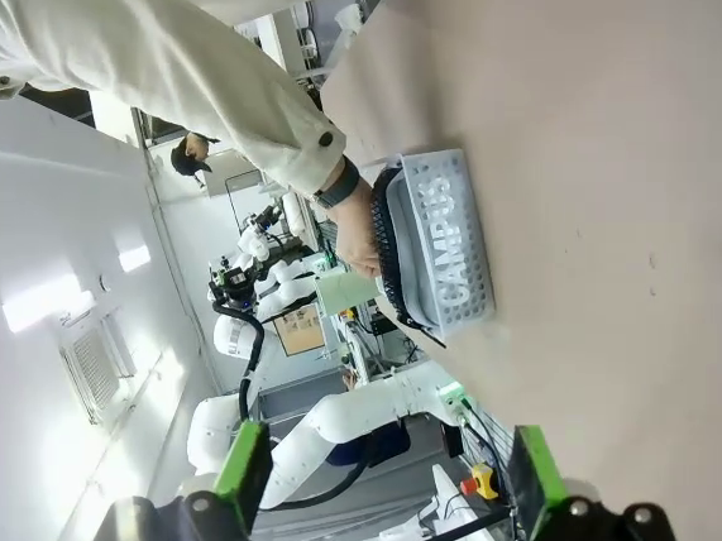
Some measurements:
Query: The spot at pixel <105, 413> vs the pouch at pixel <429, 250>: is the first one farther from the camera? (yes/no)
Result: yes
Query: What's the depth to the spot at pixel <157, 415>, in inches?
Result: 134.4 in
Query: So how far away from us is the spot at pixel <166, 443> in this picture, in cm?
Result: 335.6 cm
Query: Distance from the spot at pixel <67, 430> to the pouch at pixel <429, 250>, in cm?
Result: 253.6 cm
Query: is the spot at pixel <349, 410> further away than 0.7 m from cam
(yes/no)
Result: yes
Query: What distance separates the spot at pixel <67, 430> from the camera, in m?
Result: 2.095 m
